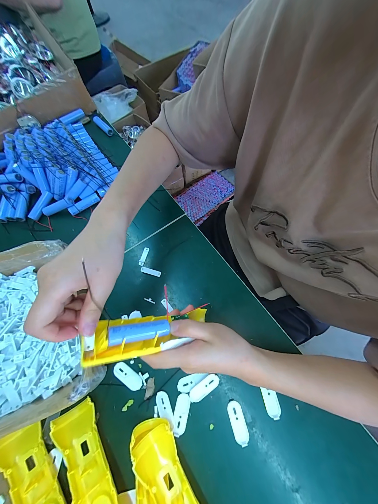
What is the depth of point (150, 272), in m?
0.34
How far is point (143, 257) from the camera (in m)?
0.35
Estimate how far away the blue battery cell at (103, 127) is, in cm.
47.8
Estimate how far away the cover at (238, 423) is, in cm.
26.1
